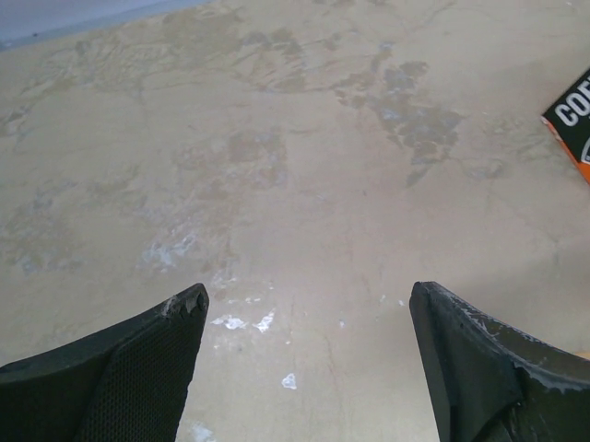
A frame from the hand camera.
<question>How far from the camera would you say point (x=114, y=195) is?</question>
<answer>52.2 centimetres</answer>
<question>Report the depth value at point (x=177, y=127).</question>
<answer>53.4 centimetres</answer>
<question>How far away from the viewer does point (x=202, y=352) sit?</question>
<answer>45.9 centimetres</answer>
